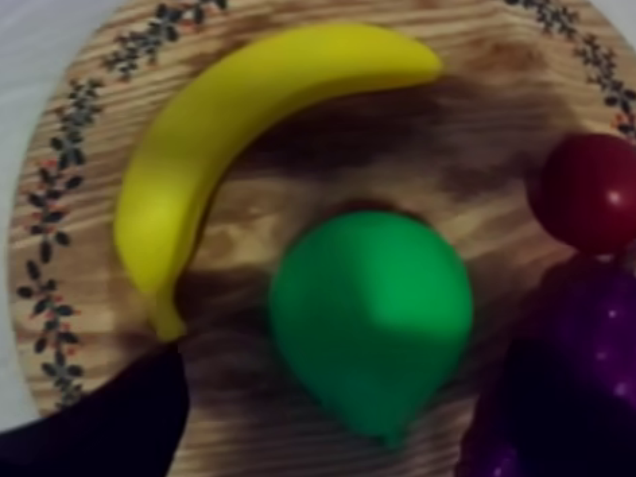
Input: distance from camera to point column 198, row 298?
Output: 20.5 cm
Input: Camera-to-banana @ column 209, row 148 range? If something is missing from the image, reply NOT_FOUND.
Output: 18.1 cm
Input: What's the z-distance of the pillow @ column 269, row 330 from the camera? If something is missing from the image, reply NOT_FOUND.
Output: NOT_FOUND
Input: What's the depth of the pear @ column 369, row 317 in this frame? If something is missing from the image, reply NOT_FOUND.
Output: 15.3 cm
Input: How far is point column 317, row 336 from where the picture was taken?
Output: 15.8 cm
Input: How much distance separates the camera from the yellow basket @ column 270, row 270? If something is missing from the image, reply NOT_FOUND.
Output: NOT_FOUND
Input: Find the wooden board and give the pixel. If something is missing from the image, reply NOT_FOUND.
Output: column 492, row 107
